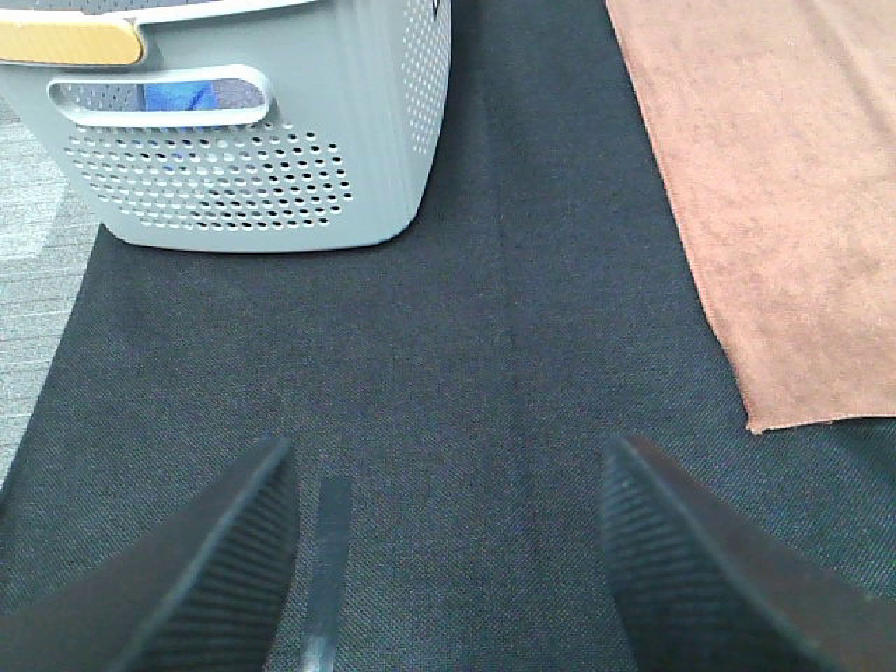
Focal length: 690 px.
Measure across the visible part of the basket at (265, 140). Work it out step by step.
Real span ≈ 25.0 cm
Edge pixels: (27, 126), (440, 126)
Apparent span = 440 - 27 = 413 px
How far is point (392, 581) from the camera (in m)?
0.33
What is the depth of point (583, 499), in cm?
34.7
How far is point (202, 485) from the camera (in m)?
0.37
